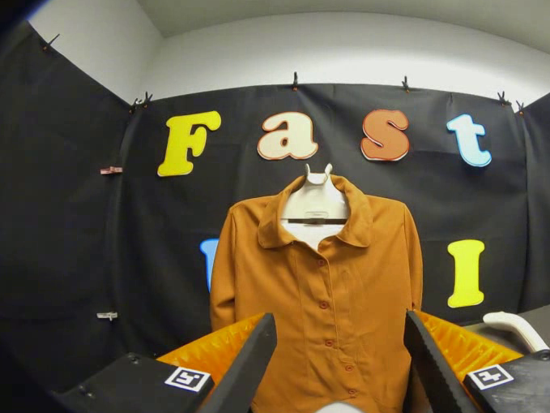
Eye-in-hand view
[INFO] sensor-to-white curved handle at (516,329) distance: 12.2 in.
[INFO] the point at (445,144) distance from viewpoint: 35.3 in.
[INFO] d(the white mannequin torso at (313,202), the point at (414,33)): 62.0 in.
[INFO] distance from camera to the white mannequin torso at (313,202): 21.0 in.
[INFO] estimated depth of the orange-brown buttoned shirt at (320,308): 17.9 in.
[INFO] far object the point at (321,101) vs the point at (202,85): The point at (202,85).
[INFO] the white curved handle at (516,329) ↔ the orange-brown buttoned shirt at (320,308) distance: 16.6 in.
[INFO] the point at (378,363) range from camera: 16.0 in.
